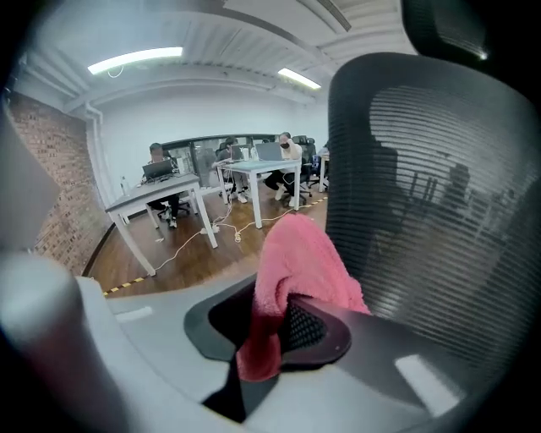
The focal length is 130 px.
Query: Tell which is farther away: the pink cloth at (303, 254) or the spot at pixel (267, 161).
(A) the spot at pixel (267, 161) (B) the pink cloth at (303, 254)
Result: (A) the spot at pixel (267, 161)
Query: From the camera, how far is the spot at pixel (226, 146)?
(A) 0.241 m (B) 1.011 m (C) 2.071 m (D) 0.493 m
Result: (C) 2.071 m
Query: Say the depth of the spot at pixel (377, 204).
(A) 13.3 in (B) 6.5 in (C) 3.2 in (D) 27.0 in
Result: (C) 3.2 in
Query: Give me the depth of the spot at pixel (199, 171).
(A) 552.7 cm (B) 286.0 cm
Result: (B) 286.0 cm
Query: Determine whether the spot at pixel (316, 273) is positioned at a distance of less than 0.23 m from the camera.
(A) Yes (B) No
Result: (A) Yes
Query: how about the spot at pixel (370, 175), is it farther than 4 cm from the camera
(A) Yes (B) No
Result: (A) Yes
